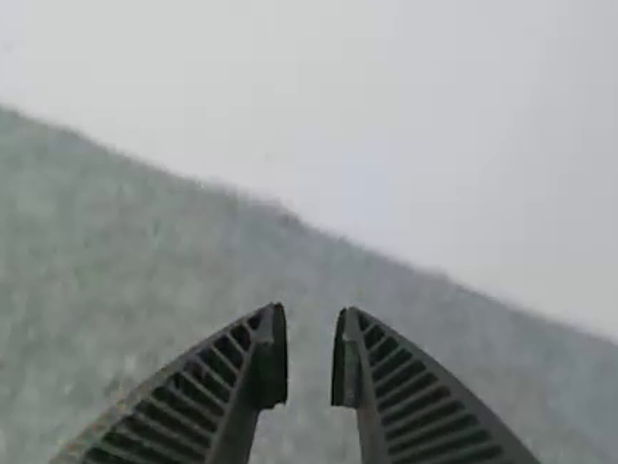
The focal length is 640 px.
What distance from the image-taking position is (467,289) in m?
0.43

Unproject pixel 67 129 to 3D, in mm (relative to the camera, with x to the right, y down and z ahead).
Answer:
(-172, -73, 460)

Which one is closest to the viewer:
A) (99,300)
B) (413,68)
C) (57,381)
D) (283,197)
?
(57,381)

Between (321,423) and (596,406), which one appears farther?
(596,406)

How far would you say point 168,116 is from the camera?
456 mm

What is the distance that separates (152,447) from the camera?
3.47 inches

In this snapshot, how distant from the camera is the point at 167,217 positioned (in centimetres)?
39.6

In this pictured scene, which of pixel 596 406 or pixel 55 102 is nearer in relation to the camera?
pixel 596 406

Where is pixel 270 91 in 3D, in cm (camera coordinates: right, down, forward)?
(-2.6, -9.4, 42.3)

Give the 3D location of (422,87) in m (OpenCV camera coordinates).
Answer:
(0.069, -0.089, 0.384)

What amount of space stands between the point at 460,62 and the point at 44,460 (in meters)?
0.29

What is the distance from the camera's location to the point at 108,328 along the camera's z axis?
0.976 ft

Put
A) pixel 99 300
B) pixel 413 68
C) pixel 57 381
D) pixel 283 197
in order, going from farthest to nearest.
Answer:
pixel 283 197, pixel 413 68, pixel 99 300, pixel 57 381

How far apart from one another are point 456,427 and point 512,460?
1.0 centimetres

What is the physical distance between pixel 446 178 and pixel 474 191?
0.066ft

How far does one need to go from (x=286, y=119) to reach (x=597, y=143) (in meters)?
0.20

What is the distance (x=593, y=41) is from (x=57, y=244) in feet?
1.01

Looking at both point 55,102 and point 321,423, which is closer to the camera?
point 321,423

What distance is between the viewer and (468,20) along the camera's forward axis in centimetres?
35.5

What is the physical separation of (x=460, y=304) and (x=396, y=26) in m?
0.18

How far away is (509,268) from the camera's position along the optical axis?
427 mm

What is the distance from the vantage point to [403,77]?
0.39 m

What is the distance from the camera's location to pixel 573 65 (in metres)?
0.35
